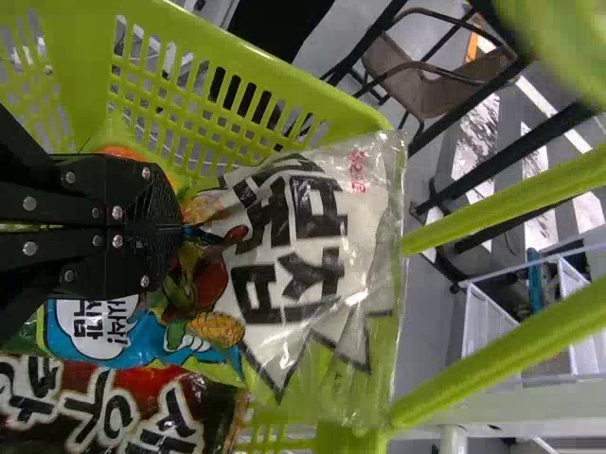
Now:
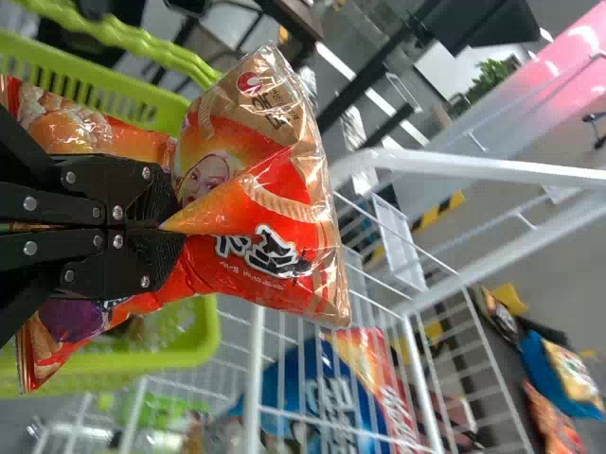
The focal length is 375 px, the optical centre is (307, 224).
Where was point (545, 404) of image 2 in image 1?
out of view
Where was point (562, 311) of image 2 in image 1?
out of view
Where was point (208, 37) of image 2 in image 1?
[391, 48]
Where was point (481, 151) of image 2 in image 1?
out of view
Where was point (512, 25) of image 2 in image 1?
out of view
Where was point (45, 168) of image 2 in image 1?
on the gripper
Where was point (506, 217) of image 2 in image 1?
out of view
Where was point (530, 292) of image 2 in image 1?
out of view
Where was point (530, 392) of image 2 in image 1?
out of view
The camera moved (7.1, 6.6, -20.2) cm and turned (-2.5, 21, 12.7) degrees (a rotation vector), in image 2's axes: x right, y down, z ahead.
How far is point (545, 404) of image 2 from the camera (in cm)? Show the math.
Same point in image 1: out of view, so can't triangulate
Depth by eye: about 105.8 cm
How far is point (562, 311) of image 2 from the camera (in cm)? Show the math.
Same point in image 1: out of view, so can't triangulate
Depth by eye: about 147.5 cm
